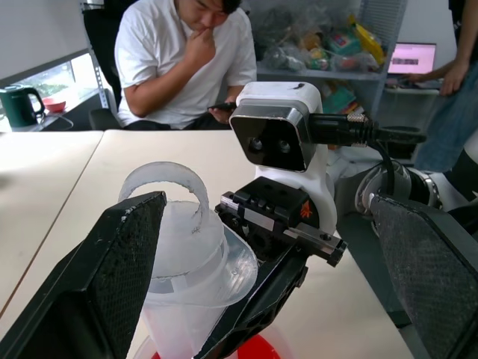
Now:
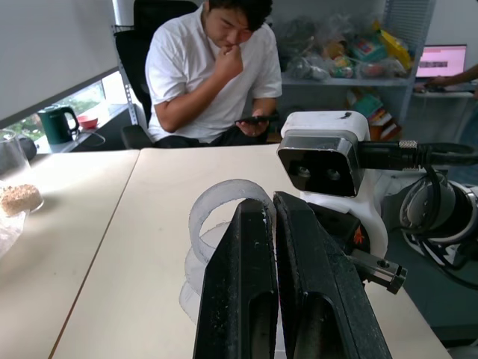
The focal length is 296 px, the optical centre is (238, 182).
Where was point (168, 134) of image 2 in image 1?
[138, 118]
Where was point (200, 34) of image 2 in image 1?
[173, 16]
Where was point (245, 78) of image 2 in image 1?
[219, 65]
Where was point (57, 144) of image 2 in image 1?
[19, 127]
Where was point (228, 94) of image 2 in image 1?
[201, 80]
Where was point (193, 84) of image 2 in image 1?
[165, 68]
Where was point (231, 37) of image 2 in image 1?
[206, 19]
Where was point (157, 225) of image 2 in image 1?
hidden
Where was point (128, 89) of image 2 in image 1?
[98, 72]
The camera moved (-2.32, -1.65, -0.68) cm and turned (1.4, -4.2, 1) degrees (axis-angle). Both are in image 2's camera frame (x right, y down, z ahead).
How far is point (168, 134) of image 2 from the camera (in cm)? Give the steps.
Same point in image 1: (138, 118)
Lens distortion: small
With the camera's turn undone = (138, 118) rotated by (-1.4, 4.2, -1) degrees = (161, 128)
Parallax in x = 161 − 168 = -7 px, too small to triangulate
Depth ≈ 104.3 cm
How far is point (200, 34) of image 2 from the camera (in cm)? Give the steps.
Same point in image 1: (173, 16)
Lens distortion: small
With the camera's turn undone = (173, 16) rotated by (-1.4, 4.2, -1) degrees = (193, 28)
Parallax in x = 193 − 200 = -7 px, too small to triangulate
Depth ≈ 95.5 cm
